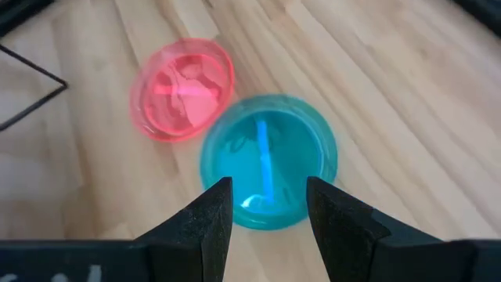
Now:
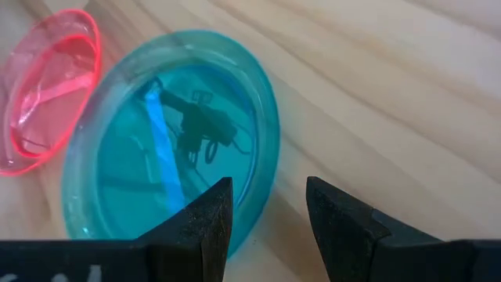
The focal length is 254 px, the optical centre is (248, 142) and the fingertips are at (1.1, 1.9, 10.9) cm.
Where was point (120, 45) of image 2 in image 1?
[246, 88]
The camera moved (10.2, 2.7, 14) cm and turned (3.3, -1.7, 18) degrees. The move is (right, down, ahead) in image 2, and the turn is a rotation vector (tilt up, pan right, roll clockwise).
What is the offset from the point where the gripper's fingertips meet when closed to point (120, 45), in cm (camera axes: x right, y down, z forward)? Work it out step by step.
Match in image 1: (246, 88)
Lens distortion: small
Without the rotation = (246, 88) rotated by (-3.3, 1.7, -18) degrees = (239, 105)
Disparity in x = 239 − 120 = 119 px
Pixels from centre = 239 − 248 = -9 px
Depth = (focal length × move right − pixels from centre × move ahead) / disparity = (254 × 10.2 − (-9) × 14) / 119 = (2590.8 − (-126)) / 119 = 2716.8 / 119 = 22.8 cm
Right of the camera ≈ -11.6 cm
Down from the camera ≈ -8.9 cm
Offset = (right, down, depth) − fingertips = (-11.6, -8.9, 22.8) − (1.1, 1.9, 10.9) = (-12.7, -10.8, 11.9) cm
Between the fingers? no
